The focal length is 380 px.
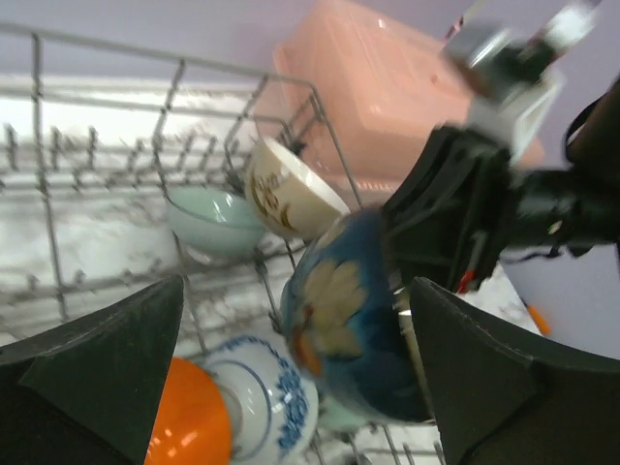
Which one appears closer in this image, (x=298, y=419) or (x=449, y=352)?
(x=449, y=352)

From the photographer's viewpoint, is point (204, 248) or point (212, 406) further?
point (204, 248)

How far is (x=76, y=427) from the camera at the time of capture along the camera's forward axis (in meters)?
0.082

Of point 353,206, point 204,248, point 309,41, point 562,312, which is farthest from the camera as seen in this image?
point 562,312

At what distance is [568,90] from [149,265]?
75.3 cm

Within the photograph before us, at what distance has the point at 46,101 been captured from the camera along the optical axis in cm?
43.1

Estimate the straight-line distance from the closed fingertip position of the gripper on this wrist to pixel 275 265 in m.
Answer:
0.353

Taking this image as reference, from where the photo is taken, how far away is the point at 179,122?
51.7 cm

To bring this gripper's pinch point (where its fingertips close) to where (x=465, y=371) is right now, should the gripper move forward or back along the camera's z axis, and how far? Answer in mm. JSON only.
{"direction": "back", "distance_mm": 54}

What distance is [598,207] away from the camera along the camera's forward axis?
0.243 meters

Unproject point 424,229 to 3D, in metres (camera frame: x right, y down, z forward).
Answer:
(0.070, -0.005, 0.239)

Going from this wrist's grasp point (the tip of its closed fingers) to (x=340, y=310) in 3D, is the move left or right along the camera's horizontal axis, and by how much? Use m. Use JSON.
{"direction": "right", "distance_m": 0.019}

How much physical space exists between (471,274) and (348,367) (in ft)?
0.400

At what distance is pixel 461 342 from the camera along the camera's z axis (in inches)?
3.83

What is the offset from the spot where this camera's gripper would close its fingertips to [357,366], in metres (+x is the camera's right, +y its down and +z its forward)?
(0.027, 0.039, 0.019)

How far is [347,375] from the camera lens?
0.570ft

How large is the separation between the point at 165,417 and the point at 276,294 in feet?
0.789

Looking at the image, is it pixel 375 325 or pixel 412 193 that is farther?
pixel 412 193

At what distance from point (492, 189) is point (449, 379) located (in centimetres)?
14.9

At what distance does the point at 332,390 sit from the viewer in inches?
7.48

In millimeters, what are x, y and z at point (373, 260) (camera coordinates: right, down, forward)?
(27, 10, 168)

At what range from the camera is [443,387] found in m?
0.111

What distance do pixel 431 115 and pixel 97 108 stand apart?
0.407 metres

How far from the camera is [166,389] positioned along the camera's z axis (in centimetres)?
26.4

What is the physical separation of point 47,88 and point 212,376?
1.279ft

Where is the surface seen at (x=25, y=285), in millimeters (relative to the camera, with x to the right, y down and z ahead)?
(-264, 44, 345)

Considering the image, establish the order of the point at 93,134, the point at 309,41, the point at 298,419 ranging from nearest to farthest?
the point at 298,419, the point at 93,134, the point at 309,41
